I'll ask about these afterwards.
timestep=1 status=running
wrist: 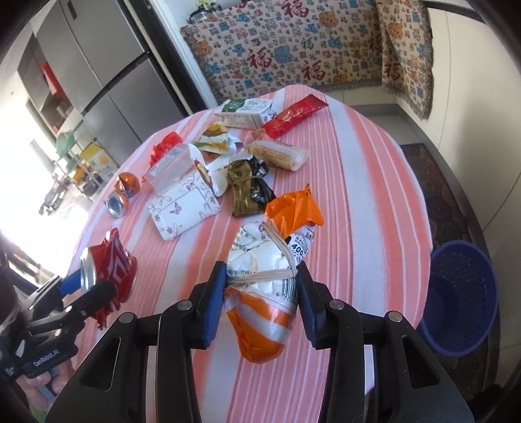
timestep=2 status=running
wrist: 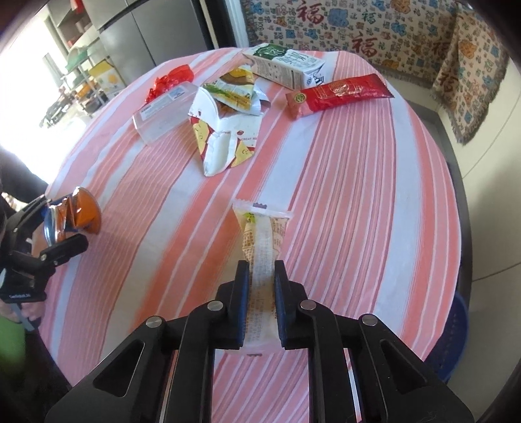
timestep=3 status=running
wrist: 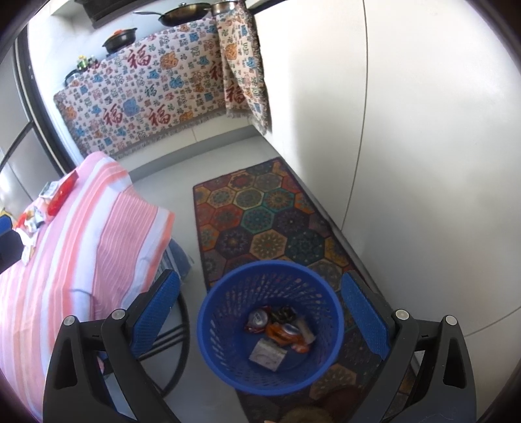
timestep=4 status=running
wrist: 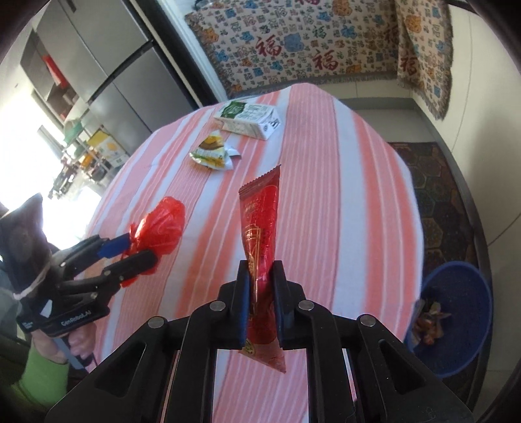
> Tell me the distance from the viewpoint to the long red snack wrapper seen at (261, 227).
around 11.1 cm
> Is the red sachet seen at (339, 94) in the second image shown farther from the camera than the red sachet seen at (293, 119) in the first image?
no
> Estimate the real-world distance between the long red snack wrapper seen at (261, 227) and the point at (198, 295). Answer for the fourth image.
around 13.7 cm
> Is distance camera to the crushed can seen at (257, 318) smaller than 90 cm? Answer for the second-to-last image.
yes
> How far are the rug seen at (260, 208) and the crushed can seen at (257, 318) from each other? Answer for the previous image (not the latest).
around 43.6 cm
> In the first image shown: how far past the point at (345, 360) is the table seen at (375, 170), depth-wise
around 13.7 cm
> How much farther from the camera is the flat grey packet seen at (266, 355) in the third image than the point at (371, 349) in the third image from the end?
35.0 cm
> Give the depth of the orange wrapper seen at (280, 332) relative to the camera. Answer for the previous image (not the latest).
around 42.6 cm
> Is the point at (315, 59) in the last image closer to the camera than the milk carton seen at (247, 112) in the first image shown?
no
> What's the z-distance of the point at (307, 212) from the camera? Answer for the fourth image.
around 20.0 cm
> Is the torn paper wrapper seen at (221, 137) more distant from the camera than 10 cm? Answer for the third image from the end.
yes
